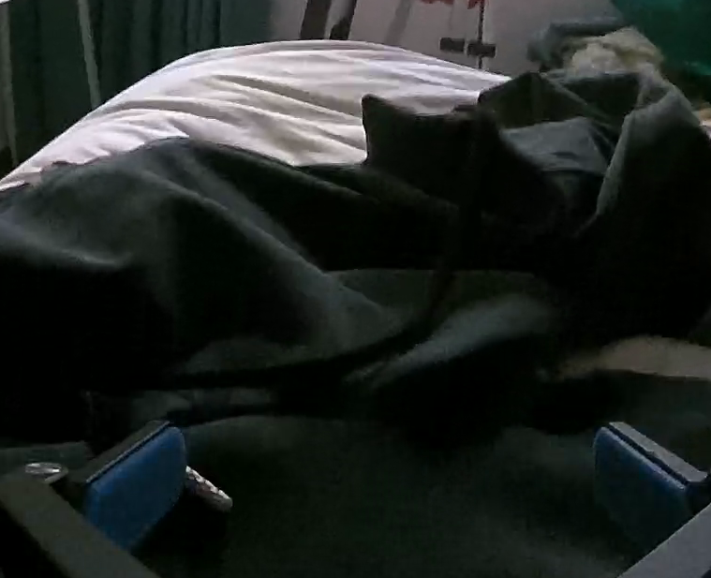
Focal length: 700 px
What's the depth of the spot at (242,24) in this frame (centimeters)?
183.9 cm.
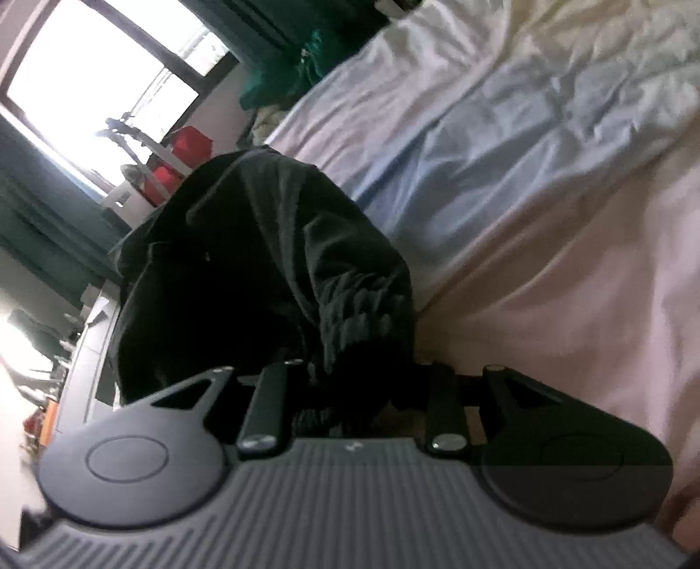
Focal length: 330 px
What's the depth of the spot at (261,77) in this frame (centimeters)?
133.1 cm.
